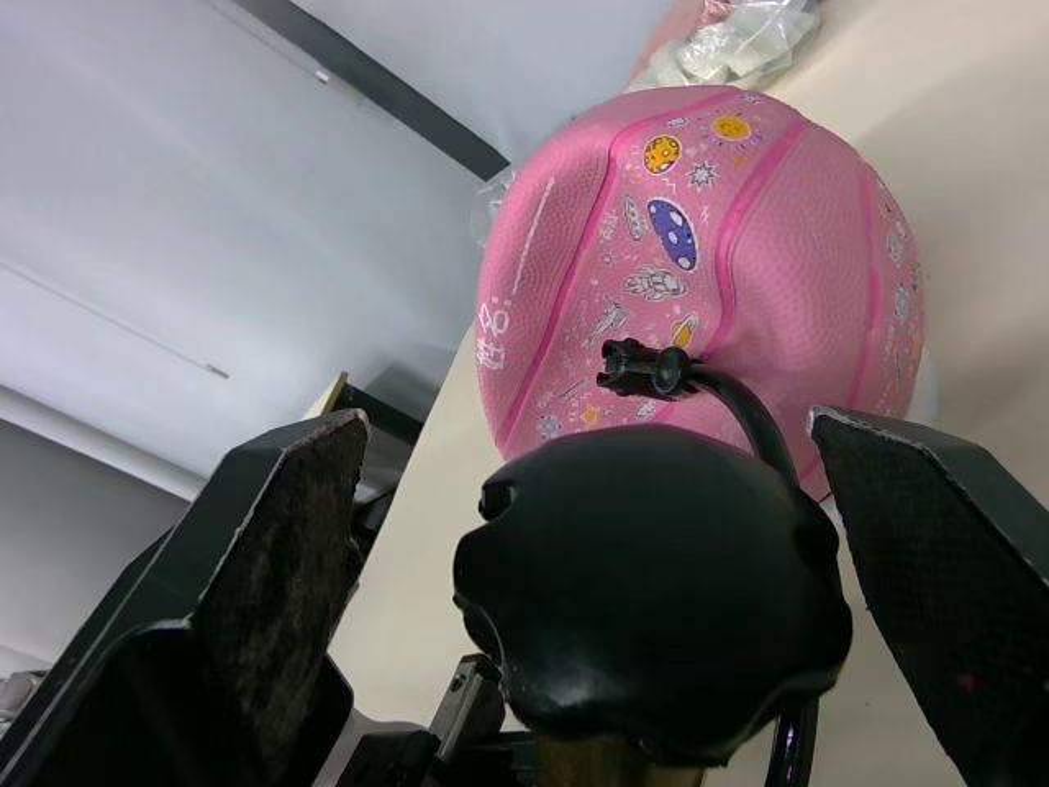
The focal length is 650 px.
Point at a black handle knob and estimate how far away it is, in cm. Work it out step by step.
Position in the image: (651, 592)
Opposite edges: (462, 544), (850, 639)
Size in the image = √((850 - 462)² + (639 - 544)²) = 399 px
Physical size ≈ 4.3 cm
Depth = focal length · physical size / size in the image = 650 · 4.3 / 399 = 7.0 cm
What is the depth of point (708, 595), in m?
0.07
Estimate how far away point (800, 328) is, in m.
0.18
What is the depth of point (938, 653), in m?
0.07
